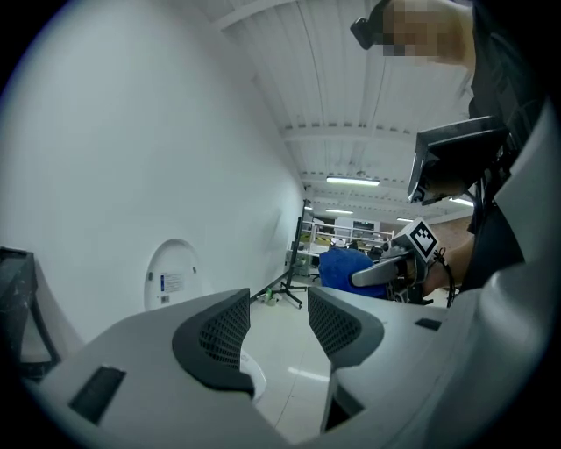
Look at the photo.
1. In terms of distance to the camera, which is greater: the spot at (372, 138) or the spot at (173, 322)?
The spot at (372, 138).
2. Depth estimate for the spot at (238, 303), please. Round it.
8 centimeters.
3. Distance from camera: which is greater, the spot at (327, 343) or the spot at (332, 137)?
The spot at (332, 137).
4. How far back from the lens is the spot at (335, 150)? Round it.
258 centimeters.
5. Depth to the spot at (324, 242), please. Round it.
307 centimeters.
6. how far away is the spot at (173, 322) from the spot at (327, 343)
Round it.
9 centimeters.
